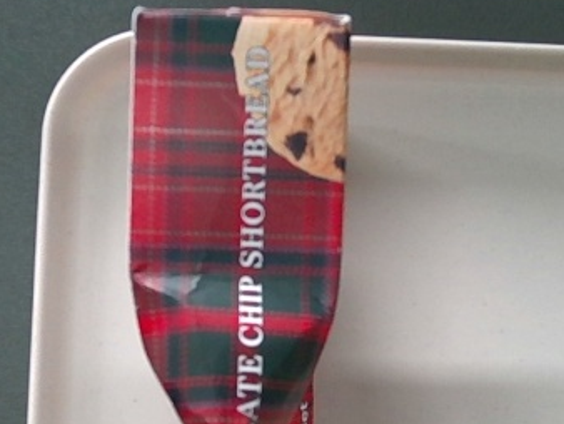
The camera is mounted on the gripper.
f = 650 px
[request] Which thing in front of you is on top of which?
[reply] The red tartan shortbread packet is on the cream tray.
[request] Seen from the camera, which is farther off, the point at (473,348) or the box @ (242,271)?
[reply] point at (473,348)
[request] Calculate the distance from the box @ (242,271) to the cream tray @ (539,301). Answer in cm. Just the number.
[reply] 11.2
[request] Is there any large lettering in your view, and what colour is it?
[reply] Yes, white or silvery
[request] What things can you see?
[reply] a shortbread packet, a cream tray, a dark surface
[request] Depth to the point at (344,244), please. Answer in cm. Just the number.
[reply] 18.8
[request] I'd like the distance from the camera to the cream tray @ (539,301). Answer in cm. Just the number.
[reply] 18.6
